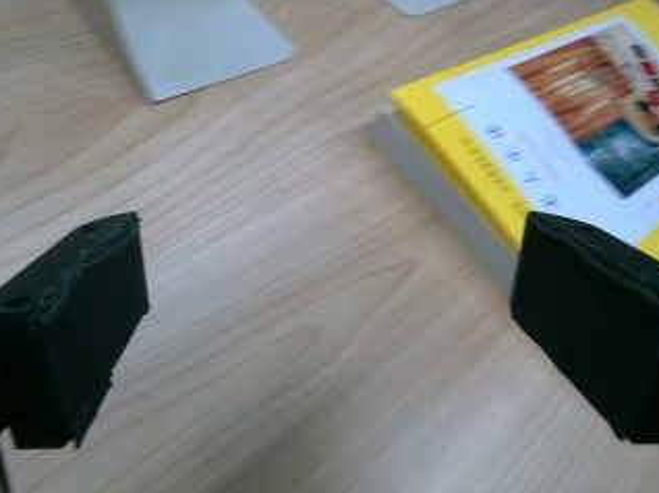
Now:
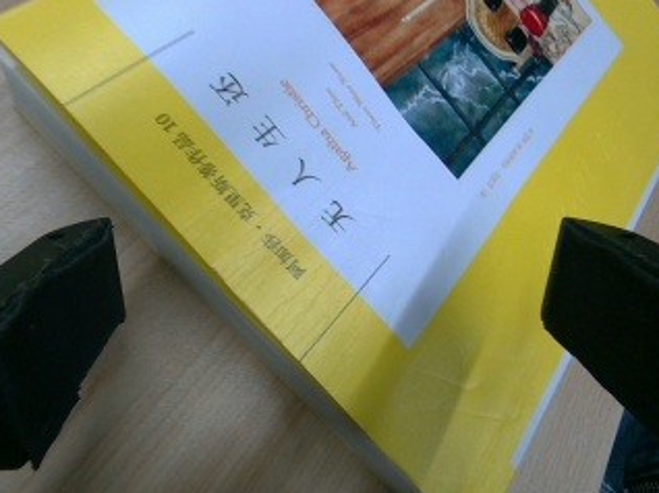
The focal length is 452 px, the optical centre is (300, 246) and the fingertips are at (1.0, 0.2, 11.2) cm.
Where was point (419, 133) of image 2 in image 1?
[600, 171]
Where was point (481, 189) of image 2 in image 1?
[640, 209]
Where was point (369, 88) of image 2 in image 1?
[568, 143]
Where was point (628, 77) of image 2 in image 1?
out of view
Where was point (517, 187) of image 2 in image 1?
out of view
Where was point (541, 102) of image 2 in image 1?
out of view
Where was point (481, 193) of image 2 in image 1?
[640, 211]
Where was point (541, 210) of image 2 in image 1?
out of view
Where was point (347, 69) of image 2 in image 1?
[554, 132]
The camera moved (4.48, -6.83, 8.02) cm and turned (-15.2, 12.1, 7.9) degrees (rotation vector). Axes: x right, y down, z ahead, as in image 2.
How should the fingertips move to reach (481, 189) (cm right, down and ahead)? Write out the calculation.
Same point in image 1: (640, 209)
Lens distortion: small
Without the rotation = (640, 209) rotated by (15.2, -12.1, -7.9) degrees = (511, 56)
Disparity in y = 56 - 189 = -133 px
Pixels from centre = 56 - 246 = -190 px
Depth = (focal length * move down - pixels from centre * move ahead) / disparity = (452 * (-6.83) - (-190) * 8.02) / (-133) = (-3087.16 - (-1523.8)) / (-133) = -1563.36 / (-133) = 11.8 cm
Right of the camera = (x - centre x) * depth / focal length = (481 - 300) * 11.8 / 452 = 4.7 cm
Down from the camera = (y - centre y) * depth / focal length = (189 - 246) * 11.8 / 452 = -1.5 cm
Offset = (right, down, depth) - fingertips = (4.7, -1.5, 11.8) - (1.0, 0.2, 11.2) = (3.7, -1.7, 0.6) cm
Would the fingertips close on that exact spot? maybe
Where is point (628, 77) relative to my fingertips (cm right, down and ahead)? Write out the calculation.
Same point in image 1: out of view, so can't triangulate
Estimated depth ~ 17.5 cm
Right of the camera ~ 12.9 cm
Down from the camera ~ -6.6 cm
Offset = (right, down, depth) - fingertips = (12.9, -6.6, 17.5) - (1.0, 0.2, 11.2) = (11.9, -6.8, 6.3) cm
Would the fingertips close on that exact spot? no
